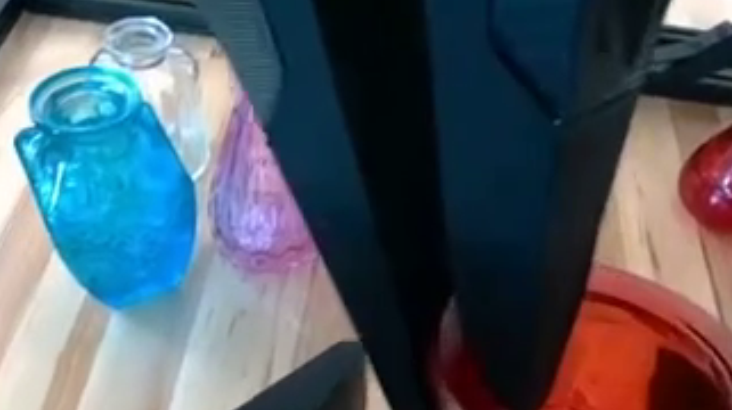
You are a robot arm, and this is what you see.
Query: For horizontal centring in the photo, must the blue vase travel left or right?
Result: right
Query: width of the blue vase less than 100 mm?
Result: yes
